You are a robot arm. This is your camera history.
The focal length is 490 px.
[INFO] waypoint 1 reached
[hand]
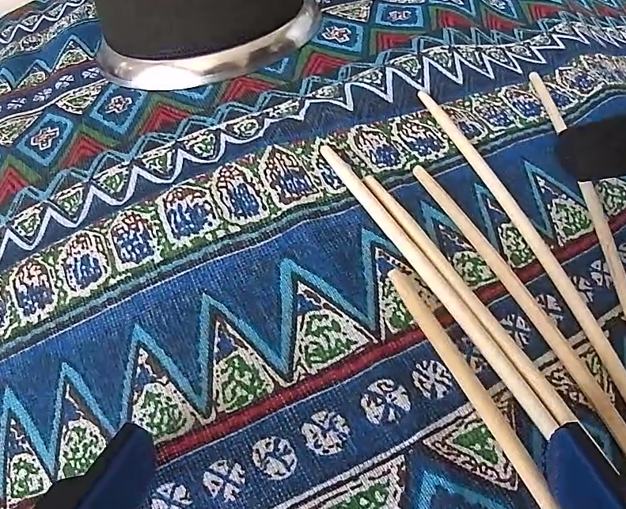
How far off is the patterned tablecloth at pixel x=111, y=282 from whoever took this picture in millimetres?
145 mm
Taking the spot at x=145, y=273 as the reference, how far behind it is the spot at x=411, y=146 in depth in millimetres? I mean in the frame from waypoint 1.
28 mm
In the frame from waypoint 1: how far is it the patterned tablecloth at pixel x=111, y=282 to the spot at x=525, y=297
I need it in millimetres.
125 mm
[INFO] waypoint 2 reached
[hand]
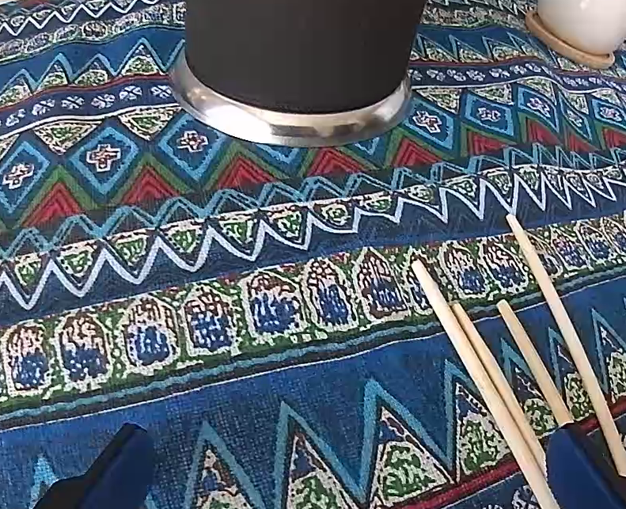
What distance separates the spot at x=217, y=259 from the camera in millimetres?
159 mm
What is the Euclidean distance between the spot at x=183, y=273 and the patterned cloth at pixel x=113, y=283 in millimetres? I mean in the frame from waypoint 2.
23 mm
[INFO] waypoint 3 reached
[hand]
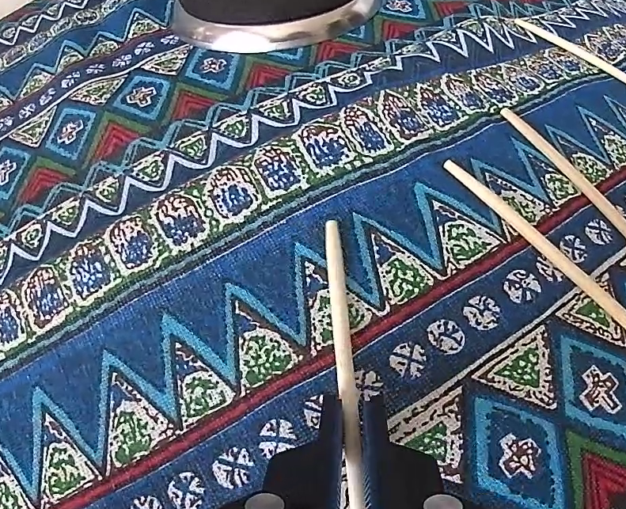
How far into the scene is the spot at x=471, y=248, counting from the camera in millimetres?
156 mm
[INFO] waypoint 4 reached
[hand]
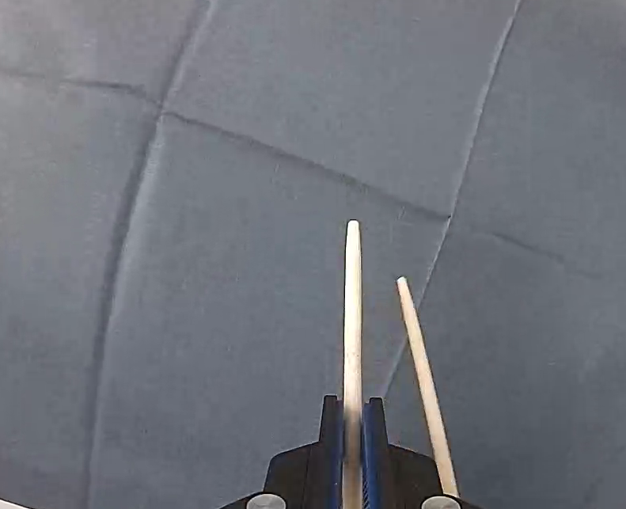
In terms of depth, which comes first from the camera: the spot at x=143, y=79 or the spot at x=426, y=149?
The spot at x=143, y=79
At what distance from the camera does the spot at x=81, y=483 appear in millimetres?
305 mm
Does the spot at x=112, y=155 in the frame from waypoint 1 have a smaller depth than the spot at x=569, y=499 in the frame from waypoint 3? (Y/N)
N
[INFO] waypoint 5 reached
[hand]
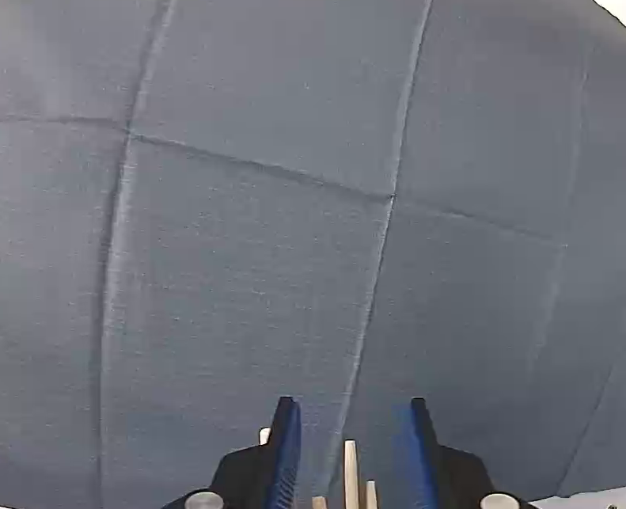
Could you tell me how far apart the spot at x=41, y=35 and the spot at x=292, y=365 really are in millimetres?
319 mm
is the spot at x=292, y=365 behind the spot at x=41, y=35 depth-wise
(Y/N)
Y
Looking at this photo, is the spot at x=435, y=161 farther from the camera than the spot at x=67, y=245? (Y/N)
Y
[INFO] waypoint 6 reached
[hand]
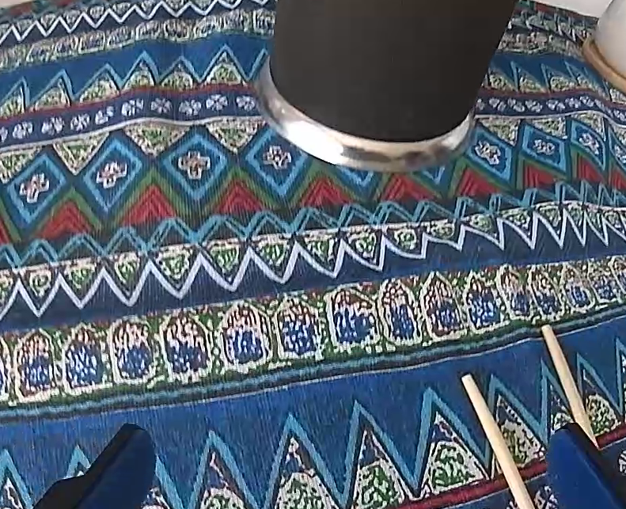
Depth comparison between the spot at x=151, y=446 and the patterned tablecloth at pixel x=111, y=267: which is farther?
The patterned tablecloth at pixel x=111, y=267
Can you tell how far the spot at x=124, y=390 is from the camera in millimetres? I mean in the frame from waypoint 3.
136 mm
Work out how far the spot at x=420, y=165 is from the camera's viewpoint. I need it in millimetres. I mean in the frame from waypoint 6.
226 mm
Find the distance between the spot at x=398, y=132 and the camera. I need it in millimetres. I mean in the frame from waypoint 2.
216 mm
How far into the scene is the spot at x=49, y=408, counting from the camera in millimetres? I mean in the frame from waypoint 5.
317 mm
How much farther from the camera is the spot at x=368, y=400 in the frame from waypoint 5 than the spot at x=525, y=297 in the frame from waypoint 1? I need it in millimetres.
272 mm
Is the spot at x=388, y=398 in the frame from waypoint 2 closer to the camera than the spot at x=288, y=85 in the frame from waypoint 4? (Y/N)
Y
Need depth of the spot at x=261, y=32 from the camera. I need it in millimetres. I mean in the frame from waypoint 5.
340 mm
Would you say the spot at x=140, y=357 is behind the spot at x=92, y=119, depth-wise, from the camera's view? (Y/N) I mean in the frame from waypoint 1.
N
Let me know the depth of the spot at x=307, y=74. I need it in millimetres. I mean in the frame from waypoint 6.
204 mm
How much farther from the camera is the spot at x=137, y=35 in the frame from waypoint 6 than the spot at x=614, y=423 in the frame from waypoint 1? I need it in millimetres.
156 mm
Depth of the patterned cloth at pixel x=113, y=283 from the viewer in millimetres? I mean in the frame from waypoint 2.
147 mm
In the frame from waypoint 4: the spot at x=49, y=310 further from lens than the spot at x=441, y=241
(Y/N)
N
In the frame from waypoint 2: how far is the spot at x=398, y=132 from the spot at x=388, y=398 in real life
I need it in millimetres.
128 mm
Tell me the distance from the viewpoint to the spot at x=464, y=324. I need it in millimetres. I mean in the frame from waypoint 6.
178 mm
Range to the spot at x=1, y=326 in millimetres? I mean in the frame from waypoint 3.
149 mm
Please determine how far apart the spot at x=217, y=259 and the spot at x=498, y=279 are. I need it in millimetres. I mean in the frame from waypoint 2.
100 mm
